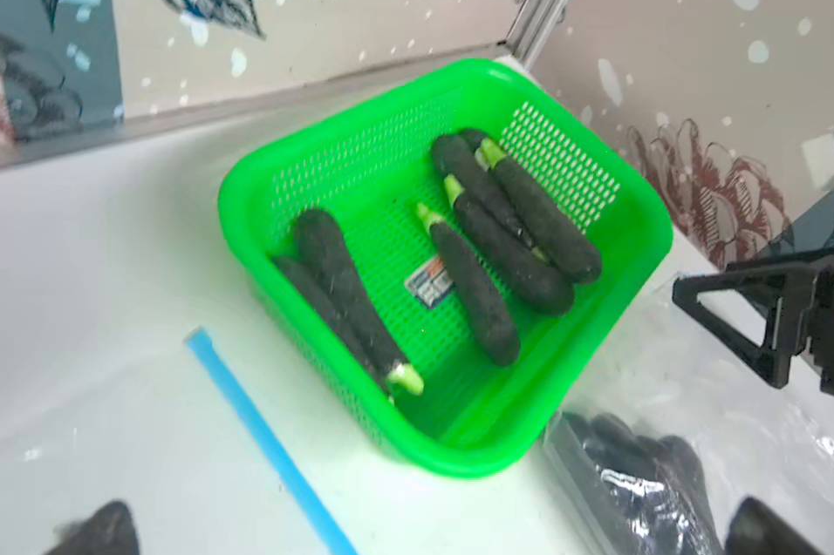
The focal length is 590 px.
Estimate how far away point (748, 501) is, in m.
0.092
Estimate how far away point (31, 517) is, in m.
0.330
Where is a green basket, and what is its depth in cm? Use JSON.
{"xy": [354, 166], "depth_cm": 52.0}
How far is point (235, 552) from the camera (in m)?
0.353
